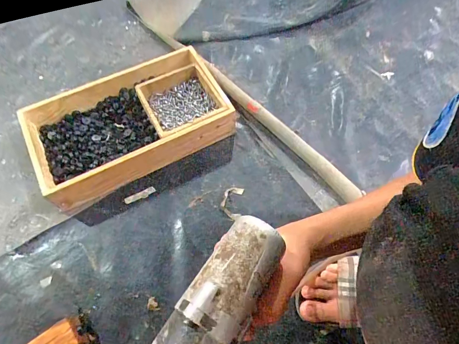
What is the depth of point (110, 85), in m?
0.58
